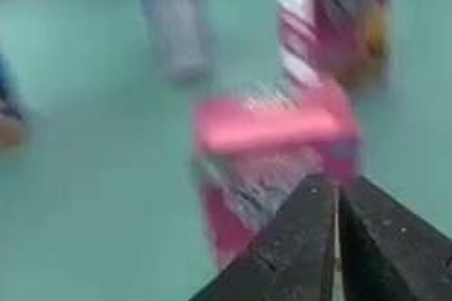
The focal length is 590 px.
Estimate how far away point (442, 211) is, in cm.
36.5
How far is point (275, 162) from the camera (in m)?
0.253
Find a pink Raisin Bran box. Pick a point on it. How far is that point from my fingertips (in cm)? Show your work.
Where the fingertips would meet: at (335, 198), depth ≈ 11.0 cm
Pink Raisin Bran box: at (282, 136), depth ≈ 24.8 cm
Ahead = object depth − fingertip depth = 24.8 − 11.0 = 13.8 cm
Right of the fingertips ≈ -1.0 cm
Down from the fingertips ≈ -0.2 cm
Total distance = √(ahead² + right² + down²) = √(13.8² + (-1.0)² + (-0.2)²) = 13.8 cm
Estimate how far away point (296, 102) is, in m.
0.263
